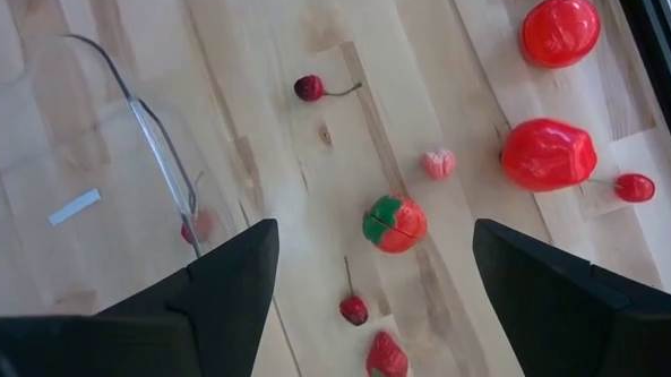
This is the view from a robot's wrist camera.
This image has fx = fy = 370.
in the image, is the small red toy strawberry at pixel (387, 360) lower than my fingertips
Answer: Yes.
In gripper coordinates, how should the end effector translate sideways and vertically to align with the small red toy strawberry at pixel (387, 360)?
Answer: Right 1.7 cm and down 17.2 cm.
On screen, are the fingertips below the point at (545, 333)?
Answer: No.
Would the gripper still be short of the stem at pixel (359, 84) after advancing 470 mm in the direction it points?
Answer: No.
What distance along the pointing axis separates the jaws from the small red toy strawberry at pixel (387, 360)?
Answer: 11.1 cm.
